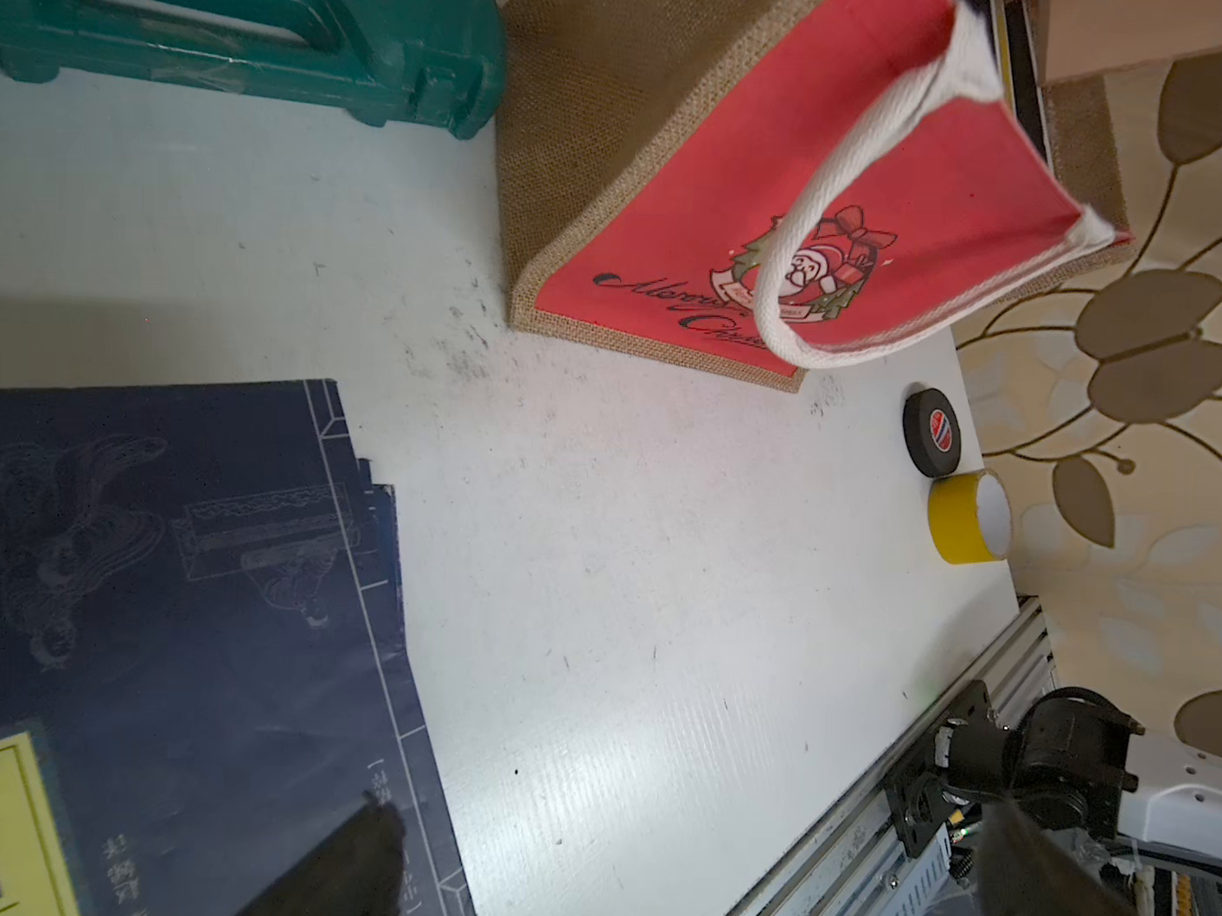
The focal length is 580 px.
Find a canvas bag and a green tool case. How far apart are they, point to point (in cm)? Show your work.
Canvas bag: pixel (776, 183), depth ≈ 24.5 cm
Green tool case: pixel (384, 54), depth ≈ 25.5 cm
Difference across the image ≈ 18.2 cm
Depth difference = 25.5 - 24.5 = 1.0 cm
Straight-line distance = √(difference across the image² + depth difference²) = √(18.2² + 1.0²) = 18.2 cm
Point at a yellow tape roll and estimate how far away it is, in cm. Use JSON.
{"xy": [972, 526], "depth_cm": 57.0}
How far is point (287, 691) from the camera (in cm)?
17.5
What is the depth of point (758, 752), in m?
0.402
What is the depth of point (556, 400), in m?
0.341
